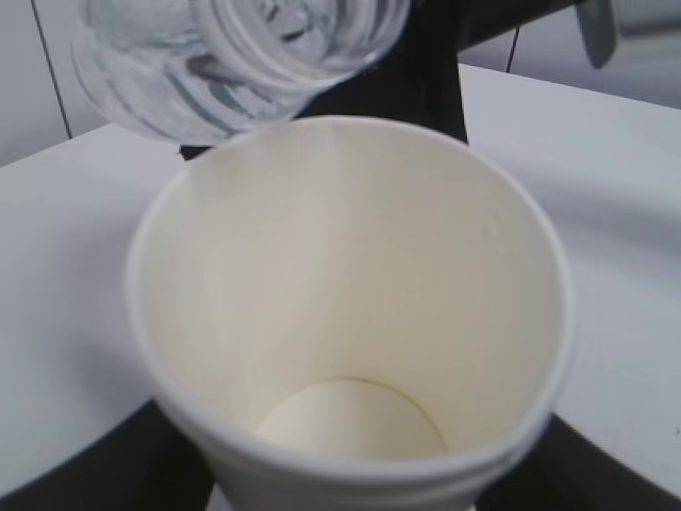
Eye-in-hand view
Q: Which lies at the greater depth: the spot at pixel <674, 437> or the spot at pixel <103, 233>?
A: the spot at pixel <103, 233>
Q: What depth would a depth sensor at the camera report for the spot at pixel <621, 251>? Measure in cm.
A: 32.0cm
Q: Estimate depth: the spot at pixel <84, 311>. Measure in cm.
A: 25.6cm
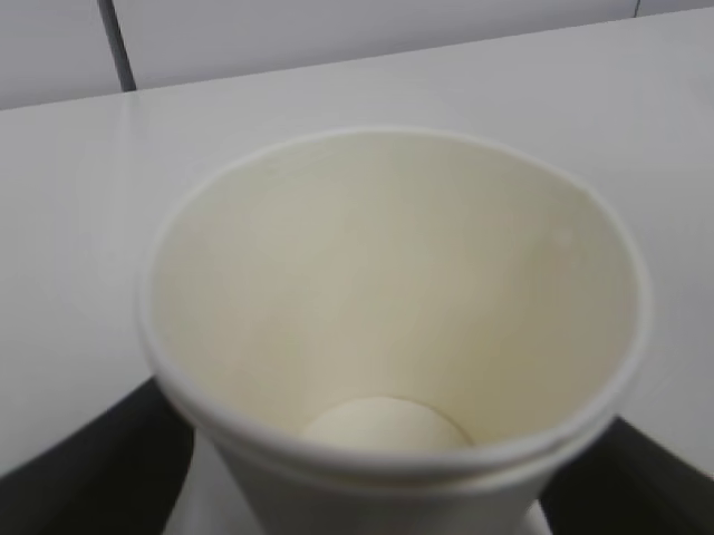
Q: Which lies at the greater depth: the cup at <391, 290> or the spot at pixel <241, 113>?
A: the spot at pixel <241, 113>
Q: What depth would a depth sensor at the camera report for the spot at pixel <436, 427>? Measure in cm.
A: 15.0cm
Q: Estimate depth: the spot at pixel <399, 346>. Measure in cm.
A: 14.3cm
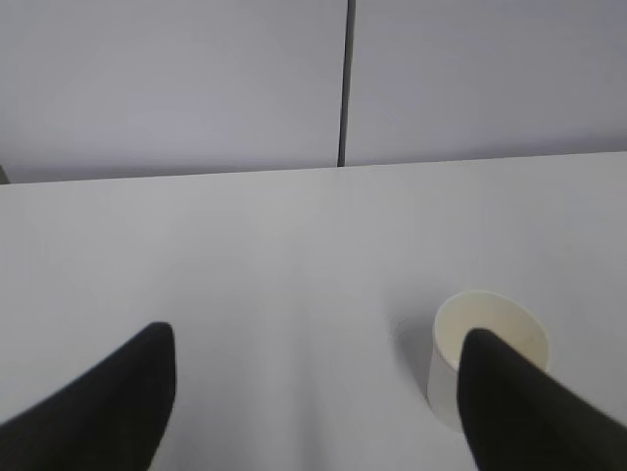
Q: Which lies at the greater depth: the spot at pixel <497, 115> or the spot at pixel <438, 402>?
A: the spot at pixel <497, 115>
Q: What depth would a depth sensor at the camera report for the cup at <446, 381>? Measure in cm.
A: 30.6cm
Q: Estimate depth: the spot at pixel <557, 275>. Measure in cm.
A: 45.0cm
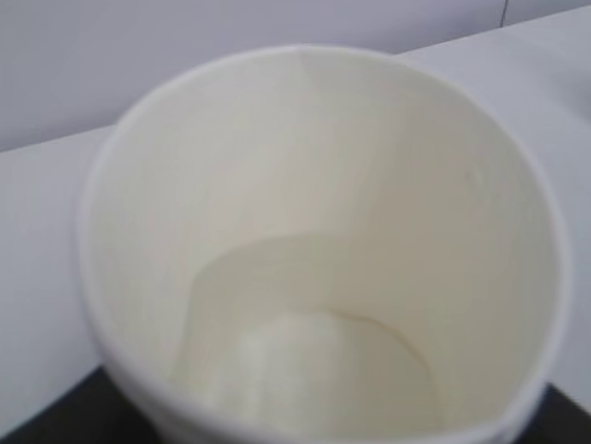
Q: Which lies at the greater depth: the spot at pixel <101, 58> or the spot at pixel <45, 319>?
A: the spot at pixel <101, 58>
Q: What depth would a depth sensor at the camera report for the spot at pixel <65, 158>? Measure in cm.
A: 29.6cm
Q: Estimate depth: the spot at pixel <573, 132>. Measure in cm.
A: 33.3cm
